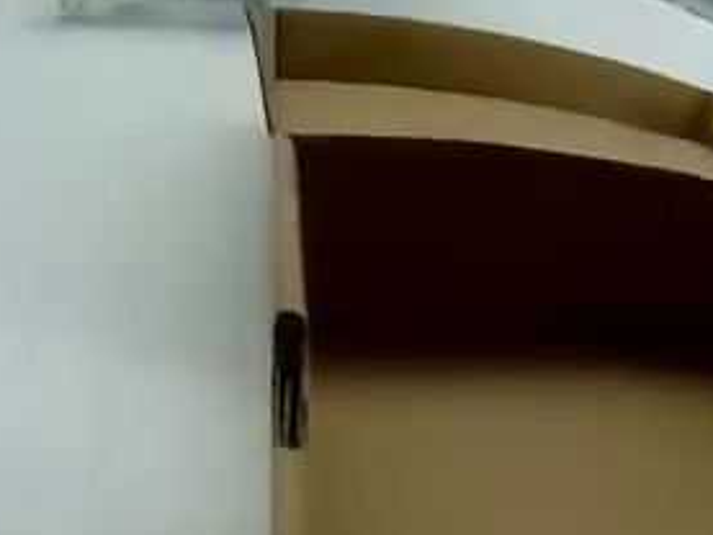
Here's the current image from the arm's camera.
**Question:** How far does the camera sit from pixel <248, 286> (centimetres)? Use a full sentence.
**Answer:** Pixel <248, 286> sits 22.6 cm from the camera.

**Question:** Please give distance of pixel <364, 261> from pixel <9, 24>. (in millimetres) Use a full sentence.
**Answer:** The direct distance between pixel <364, 261> and pixel <9, 24> works out to 505 mm.

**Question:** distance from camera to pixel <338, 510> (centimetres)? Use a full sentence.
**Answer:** Relative to the camera, pixel <338, 510> sits at a depth of 15.7 cm.

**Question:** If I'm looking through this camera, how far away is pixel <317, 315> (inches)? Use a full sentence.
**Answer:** From the viewpoint of this photo, pixel <317, 315> is 7.8 in away.

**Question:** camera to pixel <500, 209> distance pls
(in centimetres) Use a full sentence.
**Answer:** From where the picture was taken, pixel <500, 209> is about 17.5 cm away.

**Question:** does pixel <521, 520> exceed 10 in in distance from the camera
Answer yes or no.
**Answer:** No.

